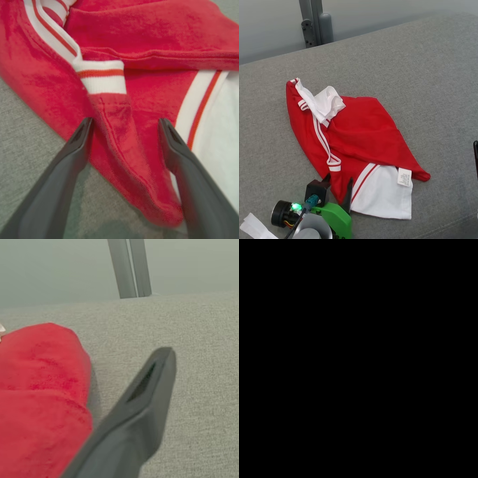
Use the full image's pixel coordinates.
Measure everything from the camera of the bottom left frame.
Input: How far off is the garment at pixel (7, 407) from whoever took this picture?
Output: Roughly 10.0 in.
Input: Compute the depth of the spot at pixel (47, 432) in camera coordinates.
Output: Roughly 9.4 in.
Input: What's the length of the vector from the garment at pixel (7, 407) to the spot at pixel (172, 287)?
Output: Roughly 23.9 in.
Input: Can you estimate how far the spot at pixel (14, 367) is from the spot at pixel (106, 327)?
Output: ~6.2 in
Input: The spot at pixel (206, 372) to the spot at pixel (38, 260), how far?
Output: I get 23.3 in.
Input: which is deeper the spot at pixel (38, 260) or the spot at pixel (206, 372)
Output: Farther: the spot at pixel (38, 260)
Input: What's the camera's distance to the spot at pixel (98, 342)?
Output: Roughly 15.6 in.
